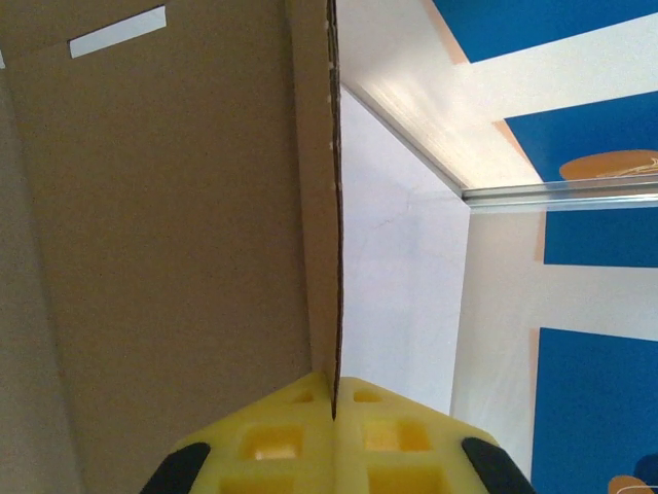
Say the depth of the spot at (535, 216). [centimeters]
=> 74.1
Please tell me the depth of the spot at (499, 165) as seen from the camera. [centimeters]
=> 65.8
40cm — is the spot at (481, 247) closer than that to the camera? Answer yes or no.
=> no
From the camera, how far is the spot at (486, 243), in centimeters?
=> 78.3
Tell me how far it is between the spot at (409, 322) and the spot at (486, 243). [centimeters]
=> 29.4
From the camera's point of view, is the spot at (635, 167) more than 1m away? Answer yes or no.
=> no
